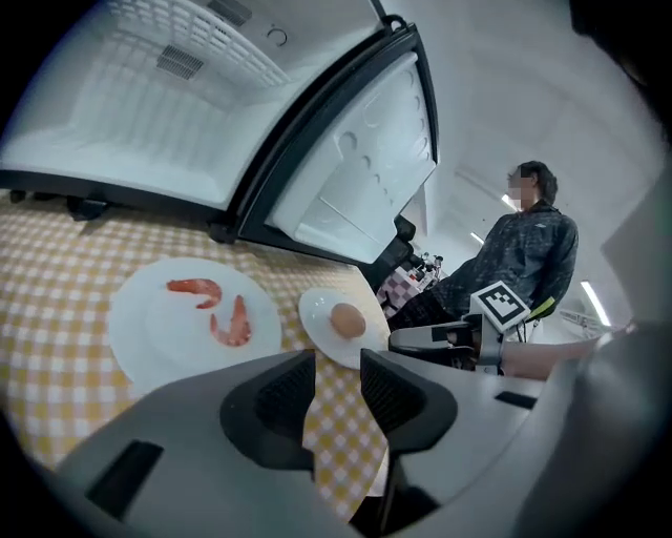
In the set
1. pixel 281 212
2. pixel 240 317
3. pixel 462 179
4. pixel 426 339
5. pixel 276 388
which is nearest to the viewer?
pixel 276 388

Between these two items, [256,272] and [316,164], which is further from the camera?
[256,272]

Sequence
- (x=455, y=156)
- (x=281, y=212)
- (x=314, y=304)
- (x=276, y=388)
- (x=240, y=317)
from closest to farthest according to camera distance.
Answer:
1. (x=276, y=388)
2. (x=240, y=317)
3. (x=281, y=212)
4. (x=314, y=304)
5. (x=455, y=156)

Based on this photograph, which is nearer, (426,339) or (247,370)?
(247,370)

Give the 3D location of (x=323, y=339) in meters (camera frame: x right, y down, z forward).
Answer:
(-0.018, 0.090, 0.196)

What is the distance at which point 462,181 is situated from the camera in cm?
306.7

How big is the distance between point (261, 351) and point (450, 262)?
6.061m

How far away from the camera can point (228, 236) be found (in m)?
0.204

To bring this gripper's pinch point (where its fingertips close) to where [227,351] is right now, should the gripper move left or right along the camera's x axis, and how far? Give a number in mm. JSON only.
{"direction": "left", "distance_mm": 100}

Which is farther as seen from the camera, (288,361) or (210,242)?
(210,242)

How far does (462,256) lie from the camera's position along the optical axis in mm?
4571

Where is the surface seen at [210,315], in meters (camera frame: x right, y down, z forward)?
(-0.118, 0.042, 0.121)

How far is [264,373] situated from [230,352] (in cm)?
6.3

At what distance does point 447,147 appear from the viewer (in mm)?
2019

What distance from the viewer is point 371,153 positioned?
9.77 inches

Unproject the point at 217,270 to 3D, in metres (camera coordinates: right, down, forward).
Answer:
(-0.141, 0.000, 0.161)

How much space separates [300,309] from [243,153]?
0.240 metres

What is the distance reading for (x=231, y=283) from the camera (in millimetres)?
163

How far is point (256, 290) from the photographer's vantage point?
0.586 feet

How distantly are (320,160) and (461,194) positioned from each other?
17.132ft

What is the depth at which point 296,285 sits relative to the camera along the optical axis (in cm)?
25.7

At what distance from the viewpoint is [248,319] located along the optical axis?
14.5cm

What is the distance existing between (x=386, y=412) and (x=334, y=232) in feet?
1.066

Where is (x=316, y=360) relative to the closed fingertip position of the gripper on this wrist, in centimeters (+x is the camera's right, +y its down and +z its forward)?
(-3.2, 4.8, 5.3)

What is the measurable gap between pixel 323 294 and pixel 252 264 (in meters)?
0.132

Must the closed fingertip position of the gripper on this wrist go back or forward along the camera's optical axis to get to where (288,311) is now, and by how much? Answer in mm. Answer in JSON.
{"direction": "forward", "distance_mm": 87}

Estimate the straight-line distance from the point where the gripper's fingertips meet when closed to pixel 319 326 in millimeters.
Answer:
110
